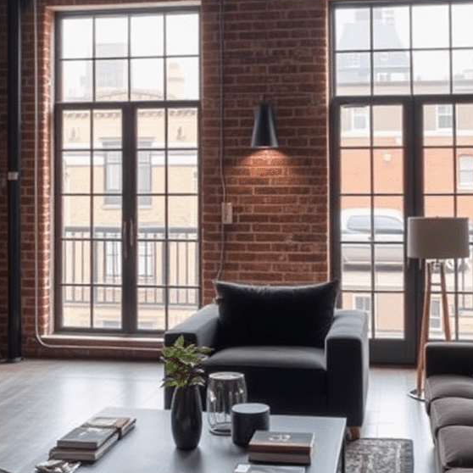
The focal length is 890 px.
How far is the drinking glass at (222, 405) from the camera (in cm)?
405.5
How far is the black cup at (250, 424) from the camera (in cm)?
383.8
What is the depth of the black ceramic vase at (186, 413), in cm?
377.0
